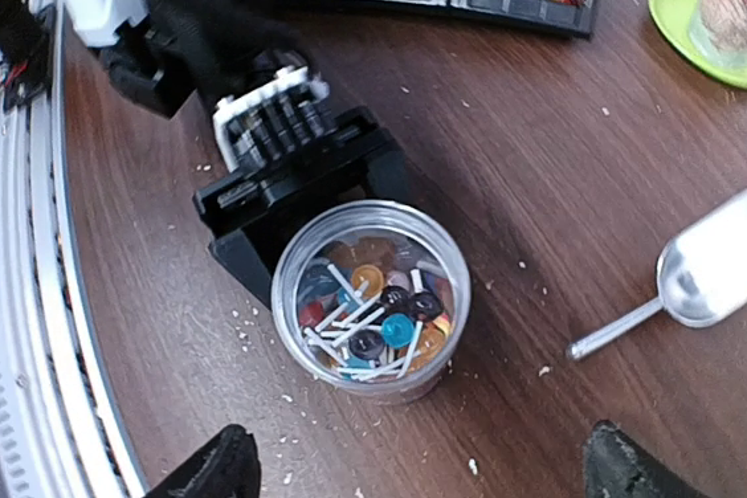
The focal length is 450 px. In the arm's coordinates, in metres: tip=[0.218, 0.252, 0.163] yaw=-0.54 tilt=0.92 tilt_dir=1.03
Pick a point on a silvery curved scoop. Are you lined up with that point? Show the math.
Silvery curved scoop: at (745, 244)
Spot straight below the gripper: (419, 444)
Offset right in the picture ~ 0.201 m
Offset up in the picture ~ 0.091 m
Picture right, in the arm's axes = (cos(yaw), sin(yaw)) = (cos(-0.54), sin(-0.54)) = (0.858, -0.514)
Picture up, in the arm's axes = (-sin(yaw), cos(yaw)) = (0.514, 0.858)
Move = offset right * picture right + offset up * picture up = 0.201 * (0.858, -0.514) + 0.091 * (0.514, 0.858) = (0.219, -0.025) m
Target = tip + move = (0.218, 0.252) + (0.219, -0.025) = (0.437, 0.227) m
Length of the move = sqrt(0.219**2 + (-0.025)**2) = 0.220 m
Lined up (within 0.02 m)? 0.220 >= 0.02, so no
